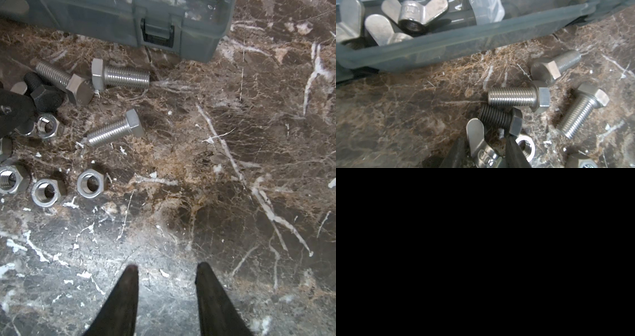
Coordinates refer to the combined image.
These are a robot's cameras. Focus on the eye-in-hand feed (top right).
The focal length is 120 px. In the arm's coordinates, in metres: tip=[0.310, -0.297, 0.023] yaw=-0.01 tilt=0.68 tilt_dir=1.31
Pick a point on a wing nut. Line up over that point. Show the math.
Wing nut: pixel (482, 152)
Going straight down, the gripper lands at: (484, 143)
Gap right in the image ≈ -0.002 m
Gap up in the image ≈ -0.005 m
Image right, in the arm's axes = (cos(yaw), sin(yaw)) = (cos(-0.01), sin(-0.01)) = (1.000, -0.010)
Image up, in the arm's axes = (-sin(yaw), cos(yaw)) = (0.010, 1.000)
Move = gap right * image right + gap up * image up = -0.002 * (1.000, -0.010) + (-0.005) * (0.010, 1.000) = (-0.002, -0.005) m
Goal = tip + move = (0.310, -0.297) + (-0.002, -0.005) = (0.308, -0.302) m
Distance to move = sqrt((-0.002)^2 + (-0.005)^2) = 0.005 m
Lined up already (within 0.02 m)? 0.005 < 0.02, so yes
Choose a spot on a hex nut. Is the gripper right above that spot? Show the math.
Hex nut: pixel (525, 147)
Going straight down, the gripper lands at: (484, 143)
Gap right in the image ≈ 0.039 m
Gap up in the image ≈ -0.008 m
Image right, in the arm's axes = (cos(yaw), sin(yaw)) = (cos(-0.01), sin(-0.01)) = (1.000, -0.010)
Image up, in the arm's axes = (-sin(yaw), cos(yaw)) = (0.010, 1.000)
Move = gap right * image right + gap up * image up = 0.039 * (1.000, -0.010) + (-0.008) * (0.010, 1.000) = (0.039, -0.008) m
Goal = tip + move = (0.310, -0.297) + (0.039, -0.008) = (0.349, -0.305) m
Distance to move = sqrt(0.039^2 + (-0.008)^2) = 0.040 m
Lined up (within 0.02 m)? 0.040 >= 0.02, so no
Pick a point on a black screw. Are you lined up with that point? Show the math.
Black screw: pixel (498, 119)
Going straight down, the gripper lands at: (484, 143)
Gap right in the image ≈ 0.011 m
Gap up in the image ≈ 0.018 m
Image right, in the arm's axes = (cos(yaw), sin(yaw)) = (cos(-0.01), sin(-0.01)) = (1.000, -0.010)
Image up, in the arm's axes = (-sin(yaw), cos(yaw)) = (0.010, 1.000)
Move = gap right * image right + gap up * image up = 0.011 * (1.000, -0.010) + 0.018 * (0.010, 1.000) = (0.011, 0.018) m
Goal = tip + move = (0.310, -0.297) + (0.011, 0.018) = (0.321, -0.279) m
Distance to move = sqrt(0.011^2 + 0.018^2) = 0.021 m
Lined up (within 0.02 m)? 0.021 >= 0.02, so no
